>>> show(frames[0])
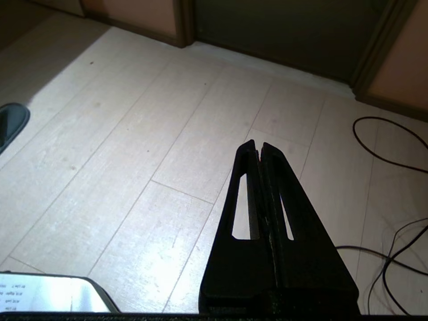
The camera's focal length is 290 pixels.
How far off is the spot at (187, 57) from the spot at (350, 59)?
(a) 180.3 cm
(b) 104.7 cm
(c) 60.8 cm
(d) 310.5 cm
(c)

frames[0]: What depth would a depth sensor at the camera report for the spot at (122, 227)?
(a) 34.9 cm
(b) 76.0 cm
(b)

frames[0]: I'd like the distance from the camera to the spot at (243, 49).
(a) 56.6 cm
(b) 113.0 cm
(b)

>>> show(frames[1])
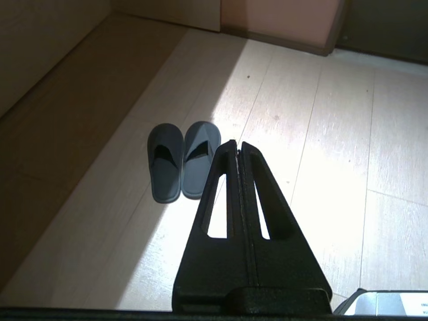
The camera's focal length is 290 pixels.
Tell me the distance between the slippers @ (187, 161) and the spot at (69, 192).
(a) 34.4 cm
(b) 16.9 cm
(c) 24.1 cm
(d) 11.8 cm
(a)

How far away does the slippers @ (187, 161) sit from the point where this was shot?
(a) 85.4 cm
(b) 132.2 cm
(a)

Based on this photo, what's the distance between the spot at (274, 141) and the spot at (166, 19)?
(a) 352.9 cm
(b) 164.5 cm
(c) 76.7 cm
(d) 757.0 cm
(c)

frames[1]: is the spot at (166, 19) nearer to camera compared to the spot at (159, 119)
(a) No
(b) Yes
(a)

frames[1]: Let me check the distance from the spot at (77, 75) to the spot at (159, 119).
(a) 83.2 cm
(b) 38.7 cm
(b)

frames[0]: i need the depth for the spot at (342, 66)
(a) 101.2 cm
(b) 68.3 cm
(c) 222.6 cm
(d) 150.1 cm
(a)

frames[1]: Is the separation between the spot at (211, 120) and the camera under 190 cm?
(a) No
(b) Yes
(b)

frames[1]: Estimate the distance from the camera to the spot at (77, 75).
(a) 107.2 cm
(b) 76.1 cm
(a)

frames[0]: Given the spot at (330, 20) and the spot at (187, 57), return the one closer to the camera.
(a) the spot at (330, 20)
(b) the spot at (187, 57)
(a)

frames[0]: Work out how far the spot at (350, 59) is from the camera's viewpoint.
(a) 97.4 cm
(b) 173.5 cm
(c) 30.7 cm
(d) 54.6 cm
(a)

